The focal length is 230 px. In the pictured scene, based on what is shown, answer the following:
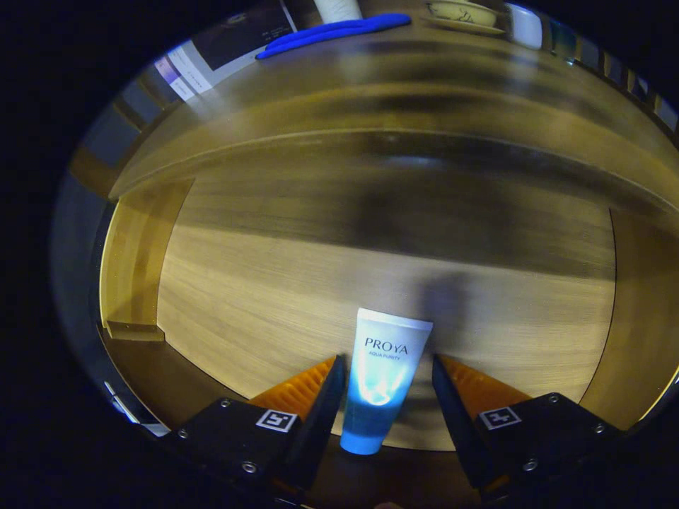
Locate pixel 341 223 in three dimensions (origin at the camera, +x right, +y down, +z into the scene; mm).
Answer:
(1, -28, 183)

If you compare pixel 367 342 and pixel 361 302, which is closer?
pixel 367 342

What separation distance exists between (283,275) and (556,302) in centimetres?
21.9

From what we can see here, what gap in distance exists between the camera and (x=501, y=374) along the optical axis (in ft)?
0.375

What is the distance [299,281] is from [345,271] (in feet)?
0.127

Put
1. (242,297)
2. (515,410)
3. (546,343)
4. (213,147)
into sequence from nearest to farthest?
(515,410), (546,343), (242,297), (213,147)

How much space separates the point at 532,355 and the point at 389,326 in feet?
0.377

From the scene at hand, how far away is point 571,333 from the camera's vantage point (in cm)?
10.0

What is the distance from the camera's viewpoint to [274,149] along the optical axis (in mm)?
232

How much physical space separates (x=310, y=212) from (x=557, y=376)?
26.5cm

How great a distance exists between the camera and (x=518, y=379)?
10.8cm

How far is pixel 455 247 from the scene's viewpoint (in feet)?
0.495

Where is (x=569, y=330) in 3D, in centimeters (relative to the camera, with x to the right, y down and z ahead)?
(17.2, 6.7, 10.2)

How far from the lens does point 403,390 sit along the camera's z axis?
4.97 inches

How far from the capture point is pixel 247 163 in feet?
0.791

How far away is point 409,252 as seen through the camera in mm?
161

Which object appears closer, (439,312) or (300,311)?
(439,312)

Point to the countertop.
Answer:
(421,77)

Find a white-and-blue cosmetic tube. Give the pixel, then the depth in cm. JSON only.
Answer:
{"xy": [379, 382], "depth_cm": 12.9}
